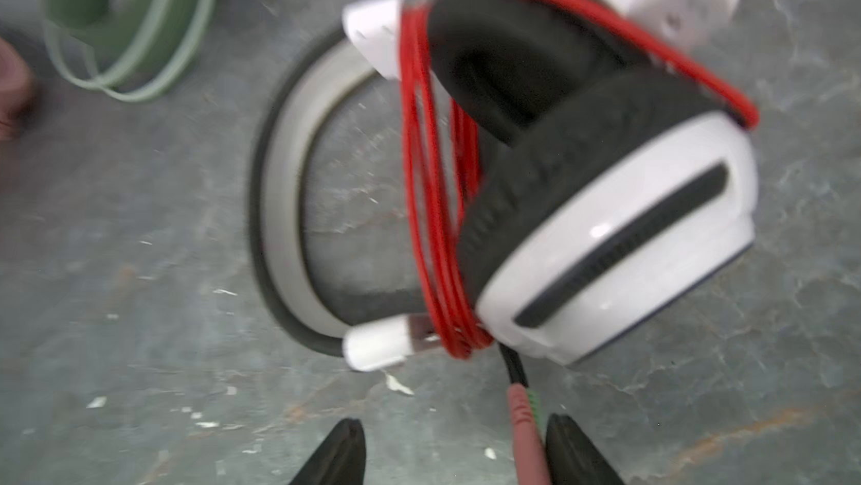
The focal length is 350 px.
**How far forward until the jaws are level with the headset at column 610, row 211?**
0.5 in

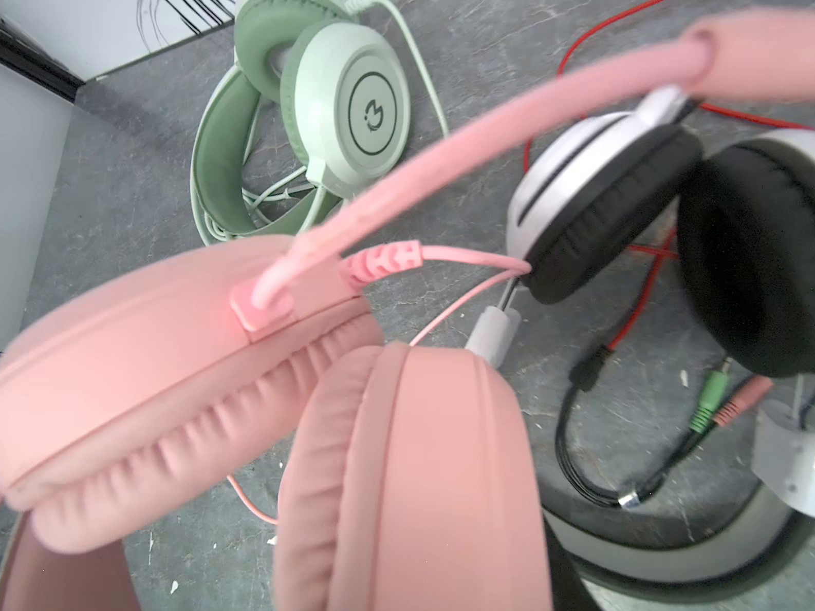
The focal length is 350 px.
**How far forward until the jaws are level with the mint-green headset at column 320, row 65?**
7.7 in

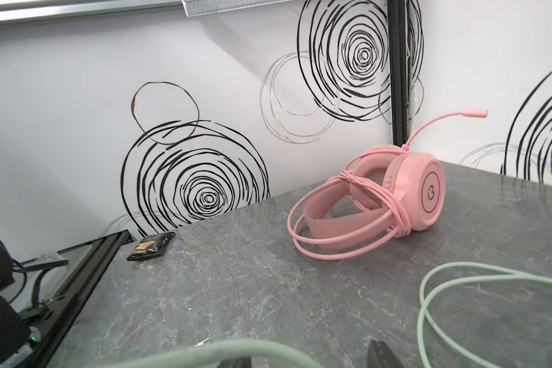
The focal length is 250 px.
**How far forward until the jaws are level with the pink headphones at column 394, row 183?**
9.4 in

